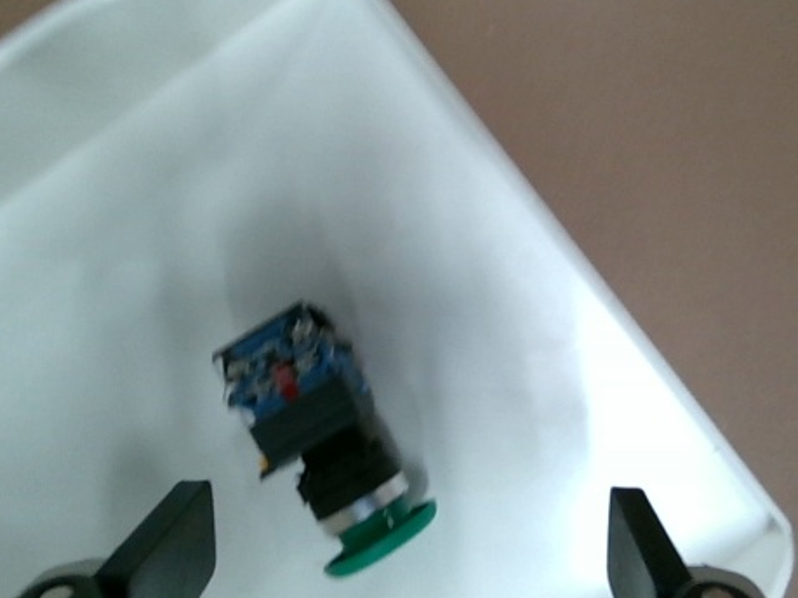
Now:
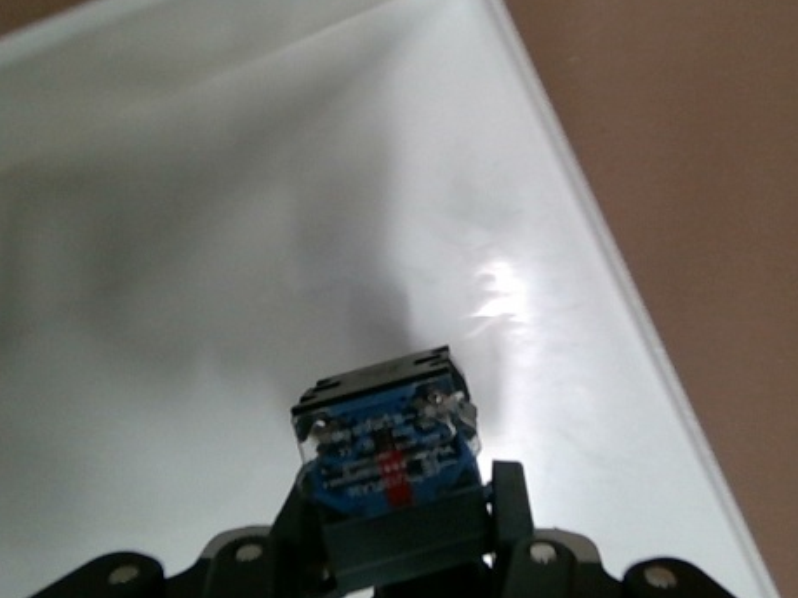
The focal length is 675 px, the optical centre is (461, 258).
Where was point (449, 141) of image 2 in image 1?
[351, 129]
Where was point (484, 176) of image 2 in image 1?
[385, 151]
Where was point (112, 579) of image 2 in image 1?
on the gripper
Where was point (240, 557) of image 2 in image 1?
on the gripper
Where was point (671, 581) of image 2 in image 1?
on the gripper
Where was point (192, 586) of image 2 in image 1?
on the gripper
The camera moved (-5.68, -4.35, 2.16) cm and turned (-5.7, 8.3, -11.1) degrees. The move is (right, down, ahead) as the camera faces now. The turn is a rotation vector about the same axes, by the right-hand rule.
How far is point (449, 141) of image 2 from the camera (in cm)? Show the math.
Match in image 1: (351, 129)
Lens distortion: small
Corrected for the turn = (351, 129) rotated by (5.7, -8.3, 11.1) degrees = (279, 23)
Parallax in x = 279 − 449 = -170 px
Pixels from centre = 279 − 461 = -182 px
Depth = (focal length × move right − pixels from centre × move ahead) / parallax = (675 × (-5.68) − (-182) × 2.16) / (-170) = (-3834 − (-393.12)) / (-170) = -3440.88 / (-170) = 20.2 cm
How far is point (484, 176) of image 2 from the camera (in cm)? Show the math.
Match in image 1: (385, 151)
Lens distortion: small
Corrected for the turn = (385, 151) rotated by (5.7, -8.3, 11.1) degrees = (311, 54)
Parallax in x = 311 − 484 = -173 px
Pixels from centre = 311 − 461 = -150 px
Depth = (focal length × move right − pixels from centre × move ahead) / parallax = (675 × (-5.68) − (-150) × 2.16) / (-173) = (-3834 − (-324)) / (-173) = -3510 / (-173) = 20.3 cm
